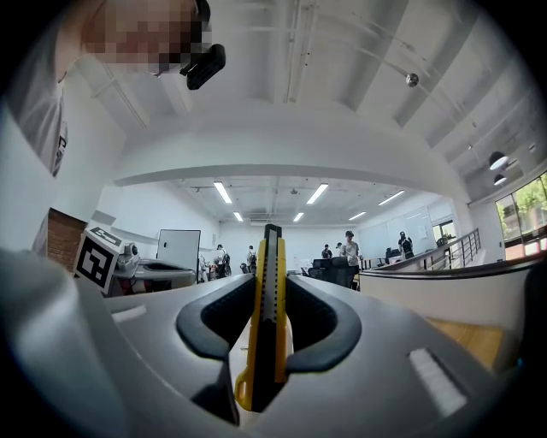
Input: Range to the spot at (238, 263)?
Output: roughly 6.13 m
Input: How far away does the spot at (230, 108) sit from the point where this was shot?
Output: roughly 1.58 m
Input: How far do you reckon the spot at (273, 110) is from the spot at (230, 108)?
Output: roughly 0.66 m
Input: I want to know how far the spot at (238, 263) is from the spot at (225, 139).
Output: roughly 5.86 m
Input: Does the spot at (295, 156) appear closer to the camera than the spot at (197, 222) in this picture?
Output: yes
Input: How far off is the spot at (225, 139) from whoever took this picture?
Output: roughly 1.41 m
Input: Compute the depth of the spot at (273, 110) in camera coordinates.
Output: roughly 1.61 m
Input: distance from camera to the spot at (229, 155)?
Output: roughly 1.34 m
